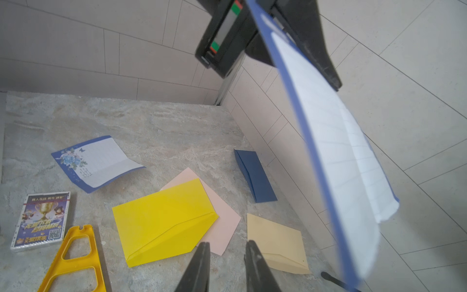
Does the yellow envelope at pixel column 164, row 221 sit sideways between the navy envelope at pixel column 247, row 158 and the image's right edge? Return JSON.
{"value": "no"}
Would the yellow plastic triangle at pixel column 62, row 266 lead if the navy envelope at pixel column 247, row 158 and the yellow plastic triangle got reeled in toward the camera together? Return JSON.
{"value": "yes"}
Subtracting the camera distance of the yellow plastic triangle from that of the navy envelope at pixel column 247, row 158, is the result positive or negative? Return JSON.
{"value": "positive"}
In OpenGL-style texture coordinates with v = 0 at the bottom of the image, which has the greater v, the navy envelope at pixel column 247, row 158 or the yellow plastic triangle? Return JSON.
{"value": "the navy envelope"}
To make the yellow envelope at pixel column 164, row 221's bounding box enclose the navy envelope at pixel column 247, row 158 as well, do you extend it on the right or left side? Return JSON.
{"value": "right"}
